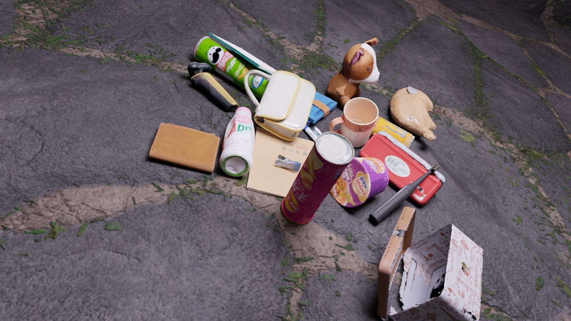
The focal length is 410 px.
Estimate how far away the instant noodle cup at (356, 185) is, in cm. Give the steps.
Opposite edges: (379, 159), (343, 206)
Actual size across the view ≈ 12.9 cm
Apparent size = √((379 - 343)² + (206 - 159)²) = 59 px
Depth = focal length × actual size / apparent size = 410 × 12.9 / 59 = 89.6 cm
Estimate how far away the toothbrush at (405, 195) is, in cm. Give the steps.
Opposite edges: (370, 221), (439, 165)
Actual size across the view ≈ 19.7 cm
Apparent size = √((439 - 370)² + (221 - 165)²) = 89 px
Depth = focal length × actual size / apparent size = 410 × 19.7 / 89 = 90.8 cm
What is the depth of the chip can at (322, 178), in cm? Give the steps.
Opposite edges: (343, 136), (287, 219)
Actual size across the view ≈ 18.5 cm
Apparent size = √((343 - 287)² + (219 - 136)²) = 100 px
Depth = focal length × actual size / apparent size = 410 × 18.5 / 100 = 75.8 cm
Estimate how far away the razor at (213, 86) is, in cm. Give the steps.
Opposite edges: (191, 62), (228, 111)
Actual size across the view ≈ 15.3 cm
Apparent size = √((228 - 191)² + (111 - 62)²) = 61 px
Depth = focal length × actual size / apparent size = 410 × 15.3 / 61 = 102.8 cm
